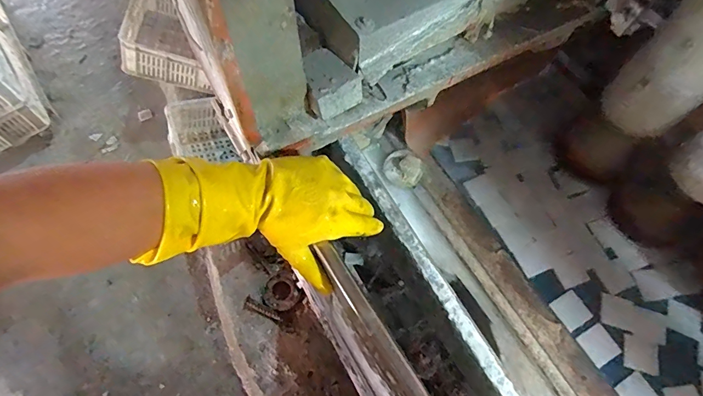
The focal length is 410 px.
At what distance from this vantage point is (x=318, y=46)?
483 mm

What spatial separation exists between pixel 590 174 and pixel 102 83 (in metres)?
1.258

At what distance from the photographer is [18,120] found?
39.19 inches

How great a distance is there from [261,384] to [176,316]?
31.8 cm

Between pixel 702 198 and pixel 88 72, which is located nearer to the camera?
pixel 702 198

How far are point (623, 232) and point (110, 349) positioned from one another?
1214 millimetres

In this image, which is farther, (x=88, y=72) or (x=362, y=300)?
(x=88, y=72)

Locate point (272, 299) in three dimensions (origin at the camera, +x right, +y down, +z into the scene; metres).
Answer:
(-0.214, 0.275, 1.100)

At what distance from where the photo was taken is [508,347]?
0.608m

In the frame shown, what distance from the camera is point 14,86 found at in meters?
0.929

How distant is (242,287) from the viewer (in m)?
1.116

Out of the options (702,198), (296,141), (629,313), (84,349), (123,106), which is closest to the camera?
(296,141)

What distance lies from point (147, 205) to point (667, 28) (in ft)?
1.986

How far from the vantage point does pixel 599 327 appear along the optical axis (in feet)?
1.973

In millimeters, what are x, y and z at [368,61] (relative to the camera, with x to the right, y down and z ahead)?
(20, -156, 466)

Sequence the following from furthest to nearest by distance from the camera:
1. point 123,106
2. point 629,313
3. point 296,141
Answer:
point 123,106
point 629,313
point 296,141

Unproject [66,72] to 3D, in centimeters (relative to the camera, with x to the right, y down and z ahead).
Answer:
(-77.3, -34.1, 110.2)

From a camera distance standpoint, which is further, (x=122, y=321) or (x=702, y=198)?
(x=122, y=321)

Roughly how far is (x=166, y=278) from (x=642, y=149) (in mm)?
1149

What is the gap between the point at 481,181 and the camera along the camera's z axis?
2.299 feet

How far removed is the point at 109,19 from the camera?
1109 millimetres

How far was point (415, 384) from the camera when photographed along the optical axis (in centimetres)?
36.9

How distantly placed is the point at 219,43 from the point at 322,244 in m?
0.215
